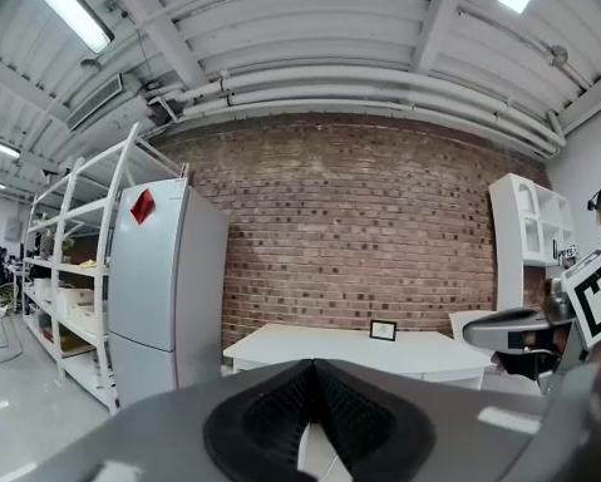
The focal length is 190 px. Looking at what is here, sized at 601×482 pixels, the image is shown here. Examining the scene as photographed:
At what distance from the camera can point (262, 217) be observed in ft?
4.803

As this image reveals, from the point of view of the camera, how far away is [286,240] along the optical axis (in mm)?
1396

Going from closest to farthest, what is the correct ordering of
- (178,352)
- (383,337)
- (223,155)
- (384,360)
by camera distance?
(384,360) < (178,352) < (383,337) < (223,155)

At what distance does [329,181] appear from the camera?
1467 millimetres

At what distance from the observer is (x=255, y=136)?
66.09 inches

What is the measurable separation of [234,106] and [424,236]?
6.424 feet

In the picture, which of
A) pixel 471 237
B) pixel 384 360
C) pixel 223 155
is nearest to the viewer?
pixel 384 360

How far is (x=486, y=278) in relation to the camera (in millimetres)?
1139

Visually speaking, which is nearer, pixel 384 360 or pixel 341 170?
pixel 384 360

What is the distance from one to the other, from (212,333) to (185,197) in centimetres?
87.4

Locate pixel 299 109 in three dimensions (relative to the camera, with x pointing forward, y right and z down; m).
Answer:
(1.679, -0.028, -1.257)

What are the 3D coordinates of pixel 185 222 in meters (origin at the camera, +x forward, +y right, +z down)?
(0.903, -0.584, -0.105)

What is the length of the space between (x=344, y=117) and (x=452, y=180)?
1110 mm

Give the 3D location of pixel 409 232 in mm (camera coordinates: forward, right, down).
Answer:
(1300, 814, -81)

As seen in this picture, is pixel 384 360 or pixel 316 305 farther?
pixel 316 305

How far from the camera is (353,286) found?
1.258 meters

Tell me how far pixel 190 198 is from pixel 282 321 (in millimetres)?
974

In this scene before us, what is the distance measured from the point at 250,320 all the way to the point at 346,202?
3.738 ft

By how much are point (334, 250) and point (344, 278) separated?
21.0cm

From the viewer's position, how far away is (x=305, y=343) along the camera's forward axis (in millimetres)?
883

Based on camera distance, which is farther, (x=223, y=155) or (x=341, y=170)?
(x=223, y=155)

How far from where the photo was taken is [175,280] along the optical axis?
821 millimetres

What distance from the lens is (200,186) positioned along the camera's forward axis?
162.9cm
